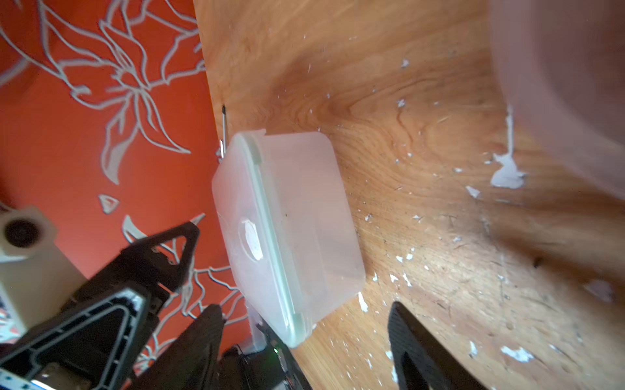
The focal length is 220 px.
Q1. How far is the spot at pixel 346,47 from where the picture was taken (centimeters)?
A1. Its depth is about 14.4 cm.

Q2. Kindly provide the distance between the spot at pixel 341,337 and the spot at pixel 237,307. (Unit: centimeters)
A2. Approximately 59.6 cm.

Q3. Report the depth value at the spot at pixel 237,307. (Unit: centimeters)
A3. The camera is 72.0 cm from the spot at pixel 237,307.

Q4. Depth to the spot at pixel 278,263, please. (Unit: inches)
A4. I'd say 5.2 in.

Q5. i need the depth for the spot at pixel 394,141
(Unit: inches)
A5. Looks like 5.1 in.

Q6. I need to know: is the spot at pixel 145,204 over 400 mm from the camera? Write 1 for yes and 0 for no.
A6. 1

